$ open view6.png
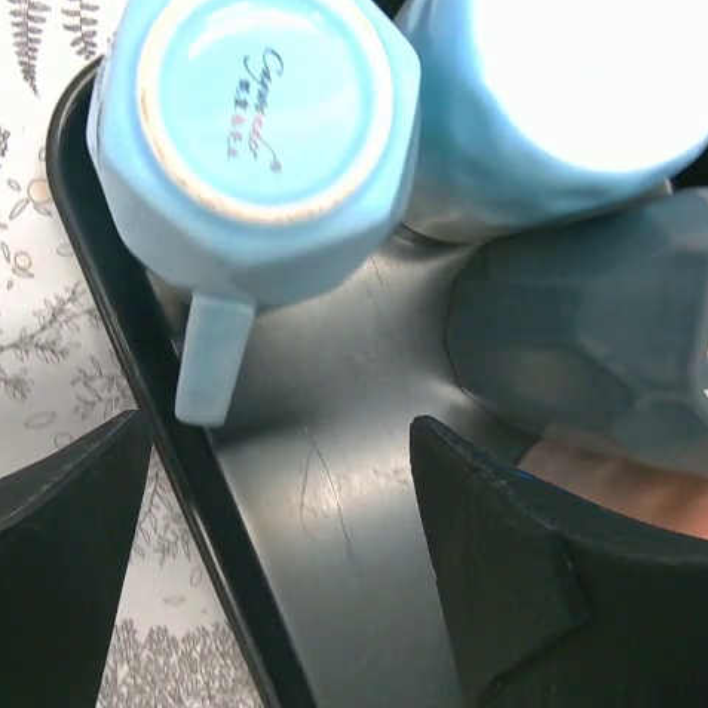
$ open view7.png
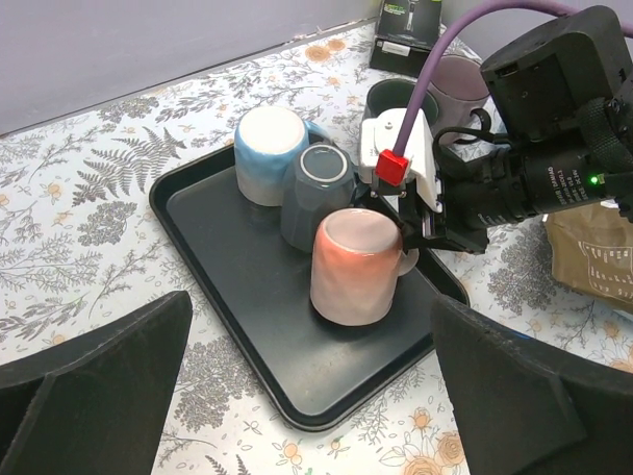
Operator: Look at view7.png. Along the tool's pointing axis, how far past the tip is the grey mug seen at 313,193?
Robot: 0.217 m
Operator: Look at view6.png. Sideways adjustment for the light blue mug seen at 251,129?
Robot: Left 0.004 m
